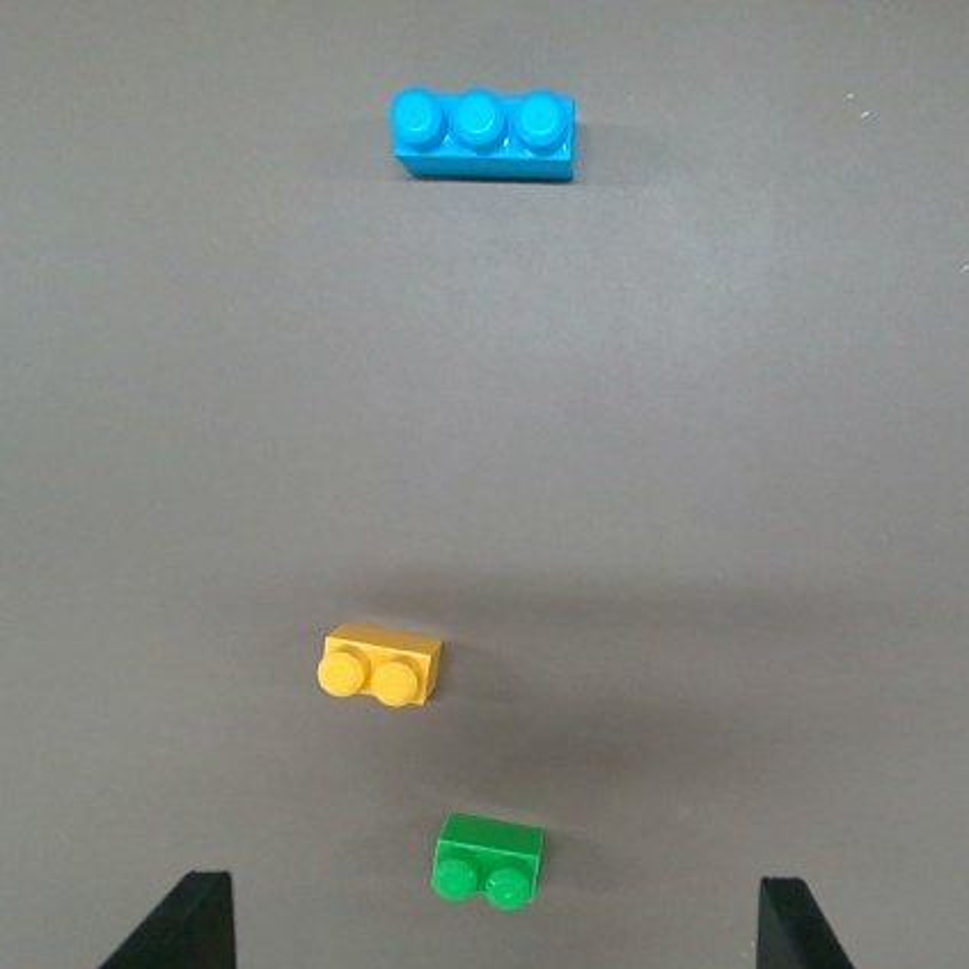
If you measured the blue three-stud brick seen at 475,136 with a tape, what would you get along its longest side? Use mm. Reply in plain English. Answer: My estimate is 93 millimeters.
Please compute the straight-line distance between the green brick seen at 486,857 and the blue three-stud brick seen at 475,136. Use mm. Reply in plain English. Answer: My estimate is 402 millimeters.
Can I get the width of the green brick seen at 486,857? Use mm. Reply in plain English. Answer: 43 millimeters
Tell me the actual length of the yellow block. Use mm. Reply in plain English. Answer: Roughly 65 millimeters.
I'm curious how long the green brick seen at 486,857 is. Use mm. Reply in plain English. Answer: Looks like 63 millimeters.
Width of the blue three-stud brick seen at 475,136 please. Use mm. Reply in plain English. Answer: Somewhere near 47 millimeters.
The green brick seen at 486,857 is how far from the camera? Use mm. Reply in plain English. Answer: Roughly 529 millimeters.
